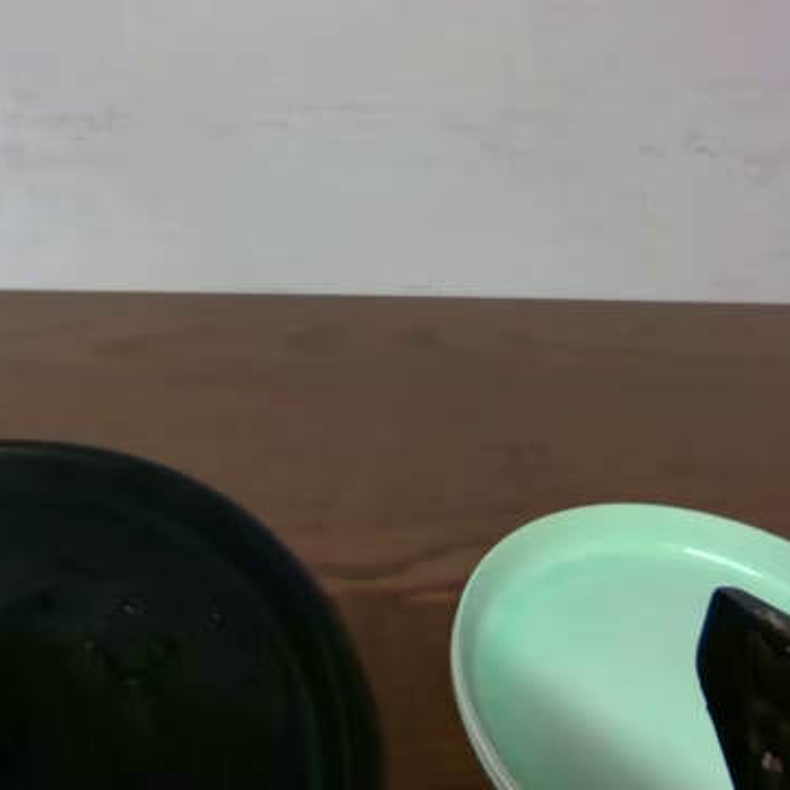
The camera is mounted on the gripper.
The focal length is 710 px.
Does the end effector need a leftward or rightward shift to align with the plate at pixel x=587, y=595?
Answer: right
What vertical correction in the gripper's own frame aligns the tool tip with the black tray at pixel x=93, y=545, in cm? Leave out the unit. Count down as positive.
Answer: 13.5
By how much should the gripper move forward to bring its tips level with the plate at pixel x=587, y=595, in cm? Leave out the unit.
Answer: 17.9
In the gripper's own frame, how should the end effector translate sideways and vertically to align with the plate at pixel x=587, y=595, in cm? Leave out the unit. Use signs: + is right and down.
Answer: [11.2, 14.3]
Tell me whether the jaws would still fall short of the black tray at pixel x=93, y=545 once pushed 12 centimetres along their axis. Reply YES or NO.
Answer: YES
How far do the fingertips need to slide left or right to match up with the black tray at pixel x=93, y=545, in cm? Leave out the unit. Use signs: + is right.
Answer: -11.6
